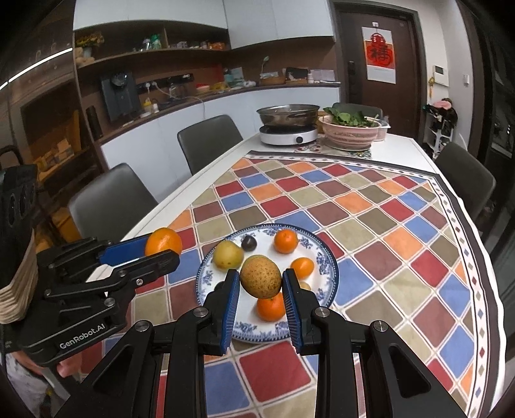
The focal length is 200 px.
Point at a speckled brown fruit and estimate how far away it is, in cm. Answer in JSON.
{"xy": [260, 275], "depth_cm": 11.0}
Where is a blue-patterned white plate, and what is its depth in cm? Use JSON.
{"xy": [251, 328], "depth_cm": 22.5}
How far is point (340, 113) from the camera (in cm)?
69.4
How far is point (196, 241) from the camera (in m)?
0.384
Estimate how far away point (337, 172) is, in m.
0.526
